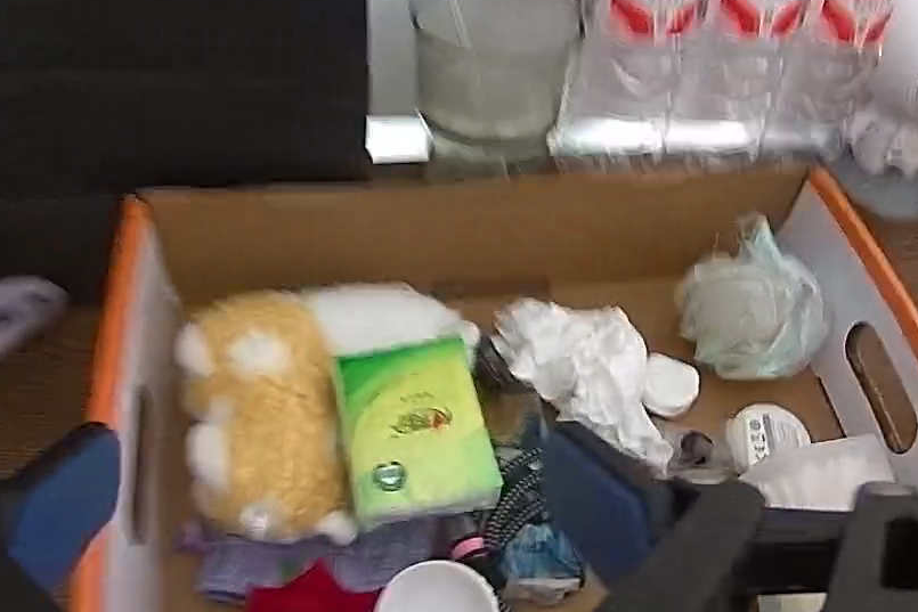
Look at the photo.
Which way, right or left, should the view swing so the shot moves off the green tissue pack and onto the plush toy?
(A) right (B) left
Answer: (B) left
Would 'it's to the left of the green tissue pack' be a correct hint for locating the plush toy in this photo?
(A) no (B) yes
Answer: (B) yes
